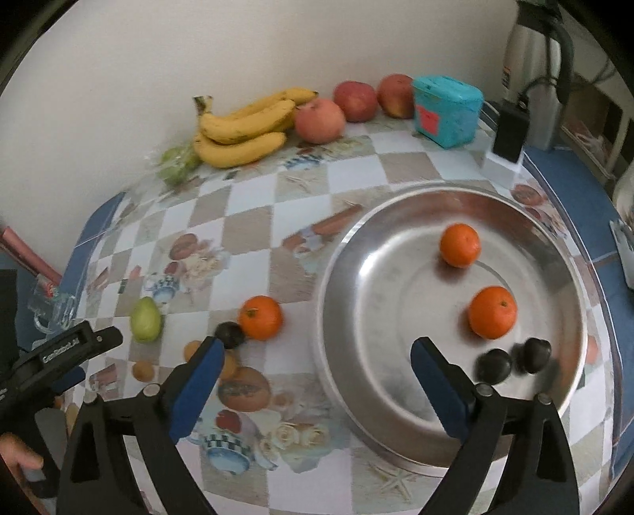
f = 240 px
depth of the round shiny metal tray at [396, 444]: 0.117 meters
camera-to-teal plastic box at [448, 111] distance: 0.214 meters
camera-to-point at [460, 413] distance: 0.061 meters
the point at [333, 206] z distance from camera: 0.251 meters
